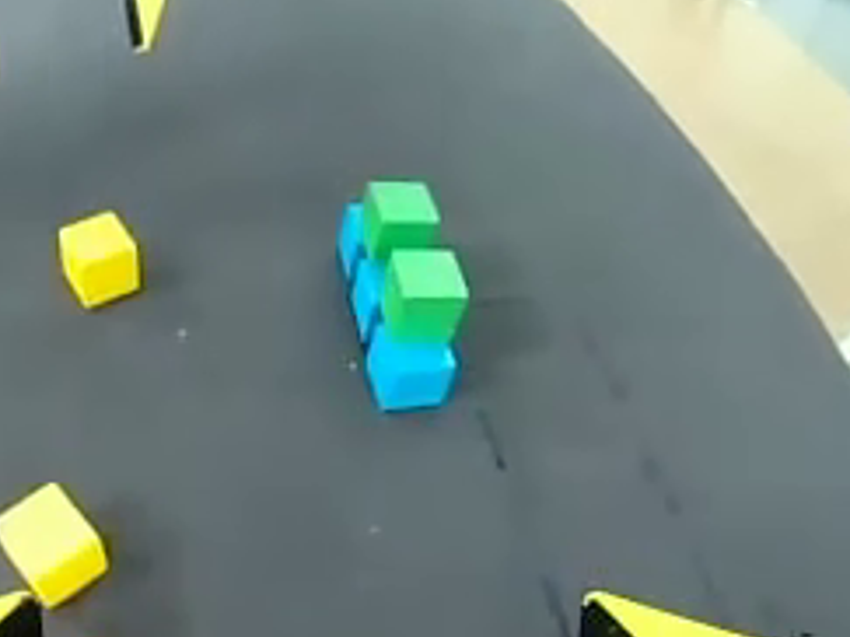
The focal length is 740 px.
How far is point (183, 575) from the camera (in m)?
0.276
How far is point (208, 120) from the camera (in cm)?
47.7
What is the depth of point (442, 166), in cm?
48.2
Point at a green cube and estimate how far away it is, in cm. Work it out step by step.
Position in the image: (428, 292)
Edge pixels: (425, 250), (425, 344)
Span in pixels = 344 - 250 = 94 px
Real span ≈ 4.2 cm
Distance = focal length · real span / span in pixels = 740 · 4.2 / 94 = 33.1 cm
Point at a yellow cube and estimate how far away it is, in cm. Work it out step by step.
Position in the image: (99, 264)
Edge pixels: (85, 218), (117, 300)
Span in pixels = √((117 - 85)² + (300 - 218)²) = 88 px
Real span ≈ 4.4 cm
Distance = focal length · real span / span in pixels = 740 · 4.4 / 88 = 37.0 cm
